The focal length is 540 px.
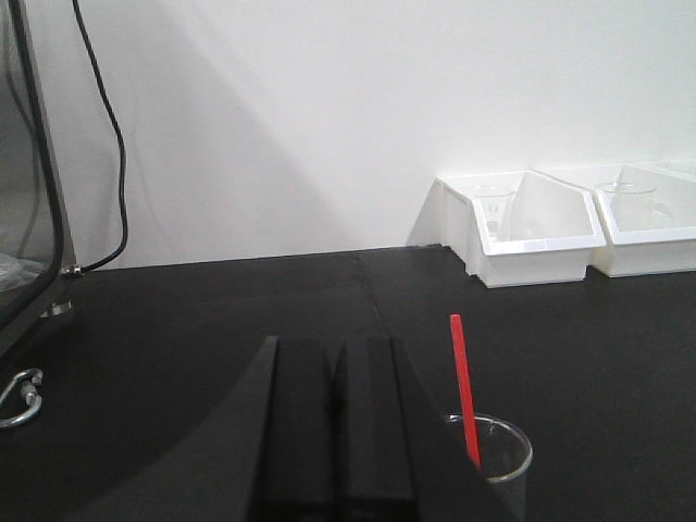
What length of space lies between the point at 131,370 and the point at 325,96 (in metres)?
0.479

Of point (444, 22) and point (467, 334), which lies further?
point (444, 22)

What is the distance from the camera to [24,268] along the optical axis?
0.625 meters

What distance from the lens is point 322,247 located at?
87.2cm

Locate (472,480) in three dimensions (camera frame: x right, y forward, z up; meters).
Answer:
(0.018, 0.070, -0.032)

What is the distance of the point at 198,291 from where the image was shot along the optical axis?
2.399 feet

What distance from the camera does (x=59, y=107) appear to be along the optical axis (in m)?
0.784

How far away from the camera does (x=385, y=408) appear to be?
85 mm

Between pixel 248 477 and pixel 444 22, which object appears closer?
pixel 248 477

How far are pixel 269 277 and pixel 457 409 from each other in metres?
0.388

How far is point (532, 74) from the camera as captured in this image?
826mm

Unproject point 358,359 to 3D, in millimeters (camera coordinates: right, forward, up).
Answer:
(4, 97, -22)

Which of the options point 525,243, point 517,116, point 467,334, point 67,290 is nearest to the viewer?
point 467,334

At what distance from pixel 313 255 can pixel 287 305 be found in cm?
19.9

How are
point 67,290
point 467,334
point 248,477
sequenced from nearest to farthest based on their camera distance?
point 248,477 < point 467,334 < point 67,290

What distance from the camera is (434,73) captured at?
814 mm

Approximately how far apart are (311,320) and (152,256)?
0.353 metres

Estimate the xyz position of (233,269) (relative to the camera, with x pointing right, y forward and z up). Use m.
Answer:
(-0.158, 0.815, -0.049)

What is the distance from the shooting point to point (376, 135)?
83.2 centimetres

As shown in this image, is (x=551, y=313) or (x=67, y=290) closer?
(x=551, y=313)

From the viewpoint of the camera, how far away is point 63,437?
435 mm

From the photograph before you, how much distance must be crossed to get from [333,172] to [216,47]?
0.249 meters

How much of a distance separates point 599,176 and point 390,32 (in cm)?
40.8
